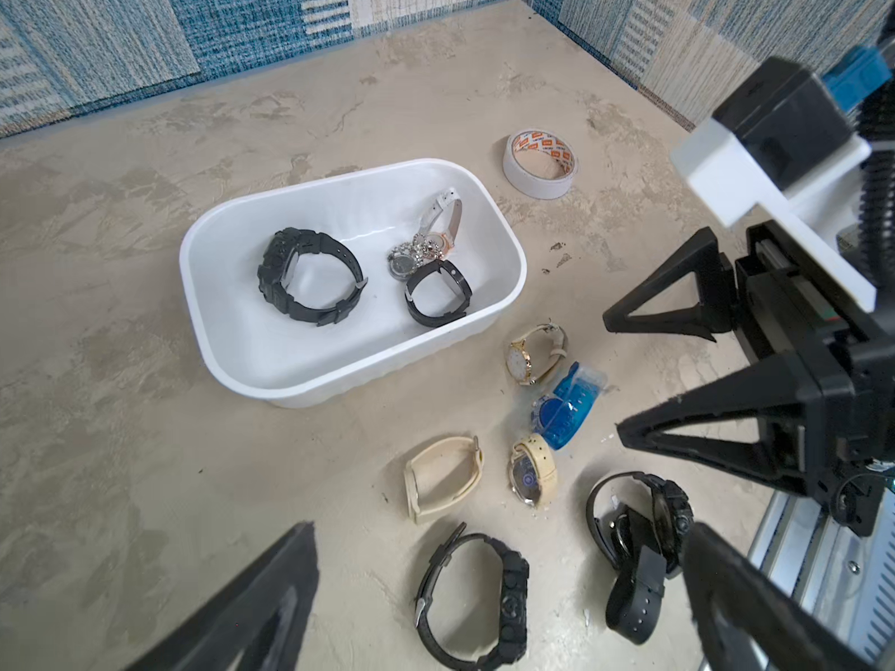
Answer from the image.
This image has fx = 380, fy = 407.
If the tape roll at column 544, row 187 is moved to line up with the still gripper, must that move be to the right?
No
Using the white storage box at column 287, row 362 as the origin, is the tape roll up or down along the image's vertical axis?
Up
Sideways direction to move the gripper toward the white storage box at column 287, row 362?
Left
